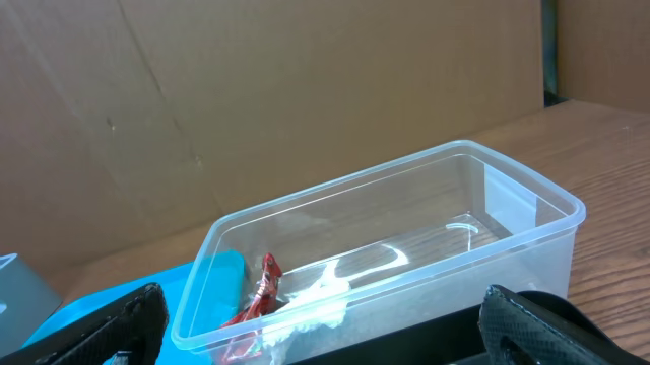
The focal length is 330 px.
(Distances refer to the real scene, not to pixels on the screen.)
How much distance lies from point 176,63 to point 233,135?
0.14 meters

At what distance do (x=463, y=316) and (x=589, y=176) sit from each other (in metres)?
0.30

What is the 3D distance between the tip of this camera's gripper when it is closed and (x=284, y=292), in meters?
0.32

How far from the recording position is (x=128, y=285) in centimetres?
48.3

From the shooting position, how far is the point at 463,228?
397mm

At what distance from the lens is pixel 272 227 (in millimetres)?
413

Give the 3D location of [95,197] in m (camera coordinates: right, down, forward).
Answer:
(-0.410, 0.029, 0.593)

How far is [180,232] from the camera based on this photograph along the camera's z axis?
2.105 ft

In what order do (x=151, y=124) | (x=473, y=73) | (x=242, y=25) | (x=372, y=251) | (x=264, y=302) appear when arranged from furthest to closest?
(x=473, y=73) → (x=151, y=124) → (x=242, y=25) → (x=372, y=251) → (x=264, y=302)

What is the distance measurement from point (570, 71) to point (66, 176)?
0.95 metres

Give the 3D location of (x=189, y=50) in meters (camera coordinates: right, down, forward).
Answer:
(-0.212, -0.210, 0.524)

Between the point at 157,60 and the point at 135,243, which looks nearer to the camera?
the point at 157,60

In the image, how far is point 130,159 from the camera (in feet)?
1.89

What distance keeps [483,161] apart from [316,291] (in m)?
0.23

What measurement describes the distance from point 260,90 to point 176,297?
34.8 cm

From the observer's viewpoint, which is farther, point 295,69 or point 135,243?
point 135,243

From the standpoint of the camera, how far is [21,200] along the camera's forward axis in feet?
1.89

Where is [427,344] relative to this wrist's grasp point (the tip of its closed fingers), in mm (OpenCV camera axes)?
(82, 93, 162)

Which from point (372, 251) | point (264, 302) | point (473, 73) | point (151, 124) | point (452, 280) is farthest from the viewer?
point (473, 73)

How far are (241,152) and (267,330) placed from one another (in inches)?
16.16

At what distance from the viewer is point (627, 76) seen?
0.53m

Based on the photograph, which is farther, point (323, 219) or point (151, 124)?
point (151, 124)

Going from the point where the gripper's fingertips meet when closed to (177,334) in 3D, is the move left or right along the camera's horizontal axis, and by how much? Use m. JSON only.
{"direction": "left", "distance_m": 0.105}

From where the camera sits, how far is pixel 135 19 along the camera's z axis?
0.50m

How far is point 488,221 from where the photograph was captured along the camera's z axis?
0.38m

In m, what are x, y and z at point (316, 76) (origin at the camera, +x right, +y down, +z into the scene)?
(-0.010, -0.181, 0.569)

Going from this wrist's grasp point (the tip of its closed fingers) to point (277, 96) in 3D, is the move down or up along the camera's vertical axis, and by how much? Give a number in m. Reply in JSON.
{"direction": "up", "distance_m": 0.182}
